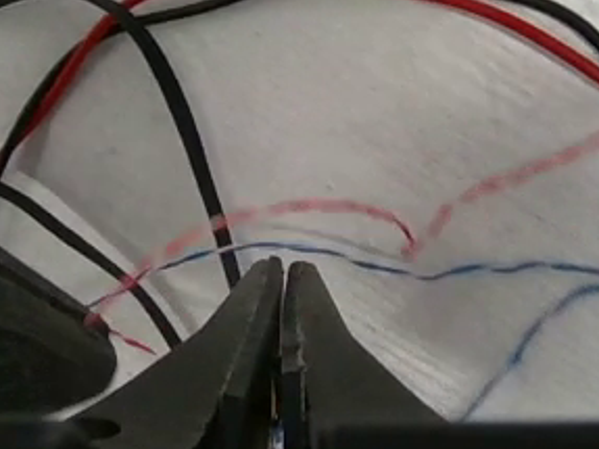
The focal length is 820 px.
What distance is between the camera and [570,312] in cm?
19.7

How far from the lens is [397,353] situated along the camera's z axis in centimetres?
21.2

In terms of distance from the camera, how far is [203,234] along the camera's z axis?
0.739 feet

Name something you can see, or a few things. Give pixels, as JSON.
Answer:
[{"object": "blue-grey cable", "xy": [529, 264]}]

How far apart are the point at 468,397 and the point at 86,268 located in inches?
4.44

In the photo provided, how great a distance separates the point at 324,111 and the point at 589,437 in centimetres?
18.1

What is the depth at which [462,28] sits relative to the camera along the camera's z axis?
0.646ft

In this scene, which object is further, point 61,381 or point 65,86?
point 65,86

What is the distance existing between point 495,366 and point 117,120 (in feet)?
0.398

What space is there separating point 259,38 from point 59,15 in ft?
0.202

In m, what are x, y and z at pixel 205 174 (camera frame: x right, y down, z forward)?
(-0.025, -0.014, 0.220)

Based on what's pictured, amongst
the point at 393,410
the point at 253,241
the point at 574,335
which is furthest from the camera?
the point at 253,241

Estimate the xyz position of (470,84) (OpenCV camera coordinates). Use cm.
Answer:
(4.2, -3.4, 19.8)

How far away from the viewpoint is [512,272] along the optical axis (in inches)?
7.88

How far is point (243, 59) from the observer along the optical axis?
0.707ft

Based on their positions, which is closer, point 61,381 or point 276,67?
point 61,381

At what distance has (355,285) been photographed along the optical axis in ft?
0.699

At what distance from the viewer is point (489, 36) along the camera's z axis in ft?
0.640
